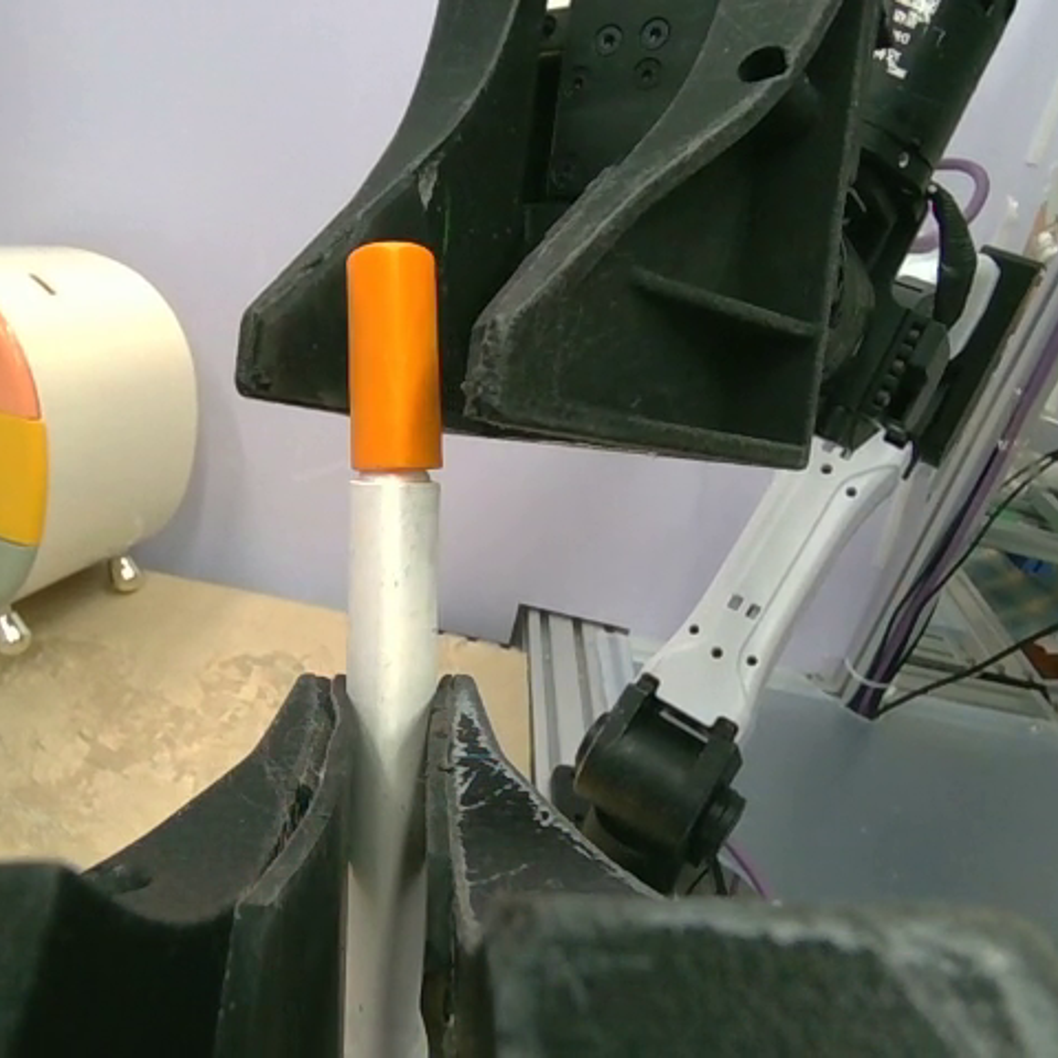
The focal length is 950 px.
Query: how long is the orange cap actually, not in the image
[m] Return JSON.
Result: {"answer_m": 0.030}
Query: Hey, how wide's the orange cap in m? Return JSON.
Result: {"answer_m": 0.012}
Query: How far into the scene is the orange cap, counting from the camera in m? Return JSON.
Result: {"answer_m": 0.126}
